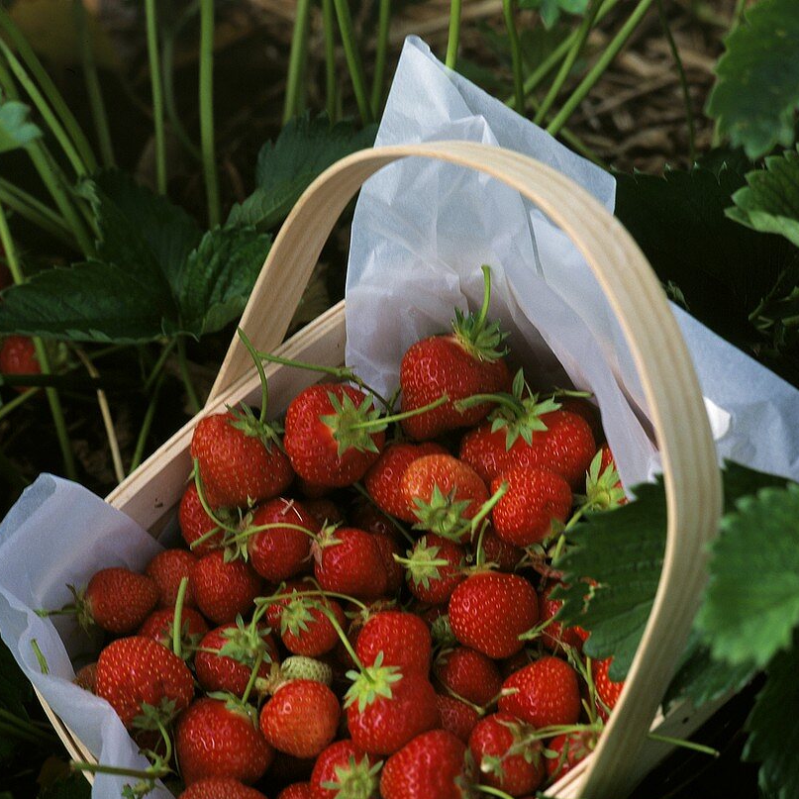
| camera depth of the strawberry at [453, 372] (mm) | 641 |
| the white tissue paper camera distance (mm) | 671 |
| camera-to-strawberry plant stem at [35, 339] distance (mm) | 751 |
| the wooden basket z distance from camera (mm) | 518 |
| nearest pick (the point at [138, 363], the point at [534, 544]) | point at [534, 544] |
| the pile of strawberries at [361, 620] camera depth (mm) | 638 |
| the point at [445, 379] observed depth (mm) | 641 |
